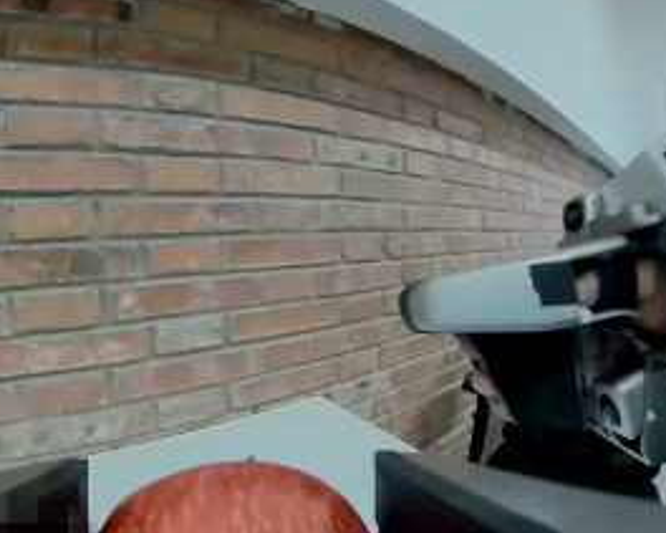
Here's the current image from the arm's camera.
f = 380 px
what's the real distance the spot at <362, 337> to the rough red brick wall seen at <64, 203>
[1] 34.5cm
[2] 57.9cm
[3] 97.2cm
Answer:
2
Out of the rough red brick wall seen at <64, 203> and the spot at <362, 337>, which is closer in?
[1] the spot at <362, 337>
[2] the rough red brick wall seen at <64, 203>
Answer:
2
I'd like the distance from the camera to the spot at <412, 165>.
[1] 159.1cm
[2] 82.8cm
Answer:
2
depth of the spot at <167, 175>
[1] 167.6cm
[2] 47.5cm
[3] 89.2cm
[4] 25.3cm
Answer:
2
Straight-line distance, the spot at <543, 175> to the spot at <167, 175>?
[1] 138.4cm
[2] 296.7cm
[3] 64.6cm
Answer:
1
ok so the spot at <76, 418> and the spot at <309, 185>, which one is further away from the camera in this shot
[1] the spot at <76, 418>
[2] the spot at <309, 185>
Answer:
2
